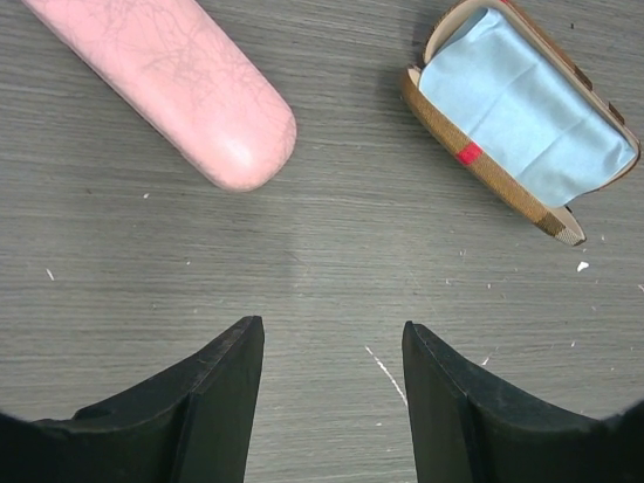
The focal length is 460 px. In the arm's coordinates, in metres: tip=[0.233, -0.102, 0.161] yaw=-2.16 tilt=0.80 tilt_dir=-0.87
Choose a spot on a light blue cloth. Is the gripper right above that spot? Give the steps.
Light blue cloth: pixel (490, 81)
Going straight down, the gripper lands at: (268, 273)
Error right in the picture ≈ 0.131 m
Error up in the picture ≈ 0.120 m
Picture right, in the arm's axes = (cos(yaw), sin(yaw)) = (cos(-2.16), sin(-2.16)) = (-0.556, -0.831)
Picture up, in the arm's axes = (-sin(yaw), cos(yaw)) = (0.831, -0.556)
Move = error right × picture right + error up × picture up = 0.131 × (-0.556, -0.831) + 0.120 × (0.831, -0.556) = (0.027, -0.176) m
New position = tip + move = (0.233, -0.102) + (0.027, -0.176) = (0.260, -0.278) m
Length of the move = √(0.027² + (-0.176)²) = 0.178 m
Lined up (within 0.02 m)? 0.178 ≥ 0.02, so no
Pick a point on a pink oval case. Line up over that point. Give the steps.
Pink oval case: pixel (153, 45)
Going straight down, the gripper lands at: (268, 273)
Error right in the picture ≈ -0.061 m
Error up in the picture ≈ 0.118 m
Picture right, in the arm's axes = (cos(yaw), sin(yaw)) = (cos(-2.16), sin(-2.16)) = (-0.556, -0.831)
Picture up, in the arm's axes = (-sin(yaw), cos(yaw)) = (0.831, -0.556)
Move = error right × picture right + error up × picture up = -0.061 × (-0.556, -0.831) + 0.118 × (0.831, -0.556) = (0.132, -0.015) m
New position = tip + move = (0.233, -0.102) + (0.132, -0.015) = (0.365, -0.117) m
Length of the move = √(0.132² + (-0.015)²) = 0.133 m
Already lined up (within 0.02 m)? 0.133 ≥ 0.02, so no
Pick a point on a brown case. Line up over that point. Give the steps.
Brown case: pixel (556, 221)
Going straight down, the gripper lands at: (268, 273)
Error right in the picture ≈ 0.166 m
Error up in the picture ≈ 0.035 m
Picture right, in the arm's axes = (cos(yaw), sin(yaw)) = (cos(-2.16), sin(-2.16)) = (-0.556, -0.831)
Picture up, in the arm's axes = (-sin(yaw), cos(yaw)) = (0.831, -0.556)
Move = error right × picture right + error up × picture up = 0.166 × (-0.556, -0.831) + 0.035 × (0.831, -0.556) = (-0.063, -0.157) m
New position = tip + move = (0.233, -0.102) + (-0.063, -0.157) = (0.170, -0.259) m
Length of the move = √((-0.063)² + (-0.157)²) = 0.169 m
Already lined up (within 0.02 m)? 0.169 ≥ 0.02, so no
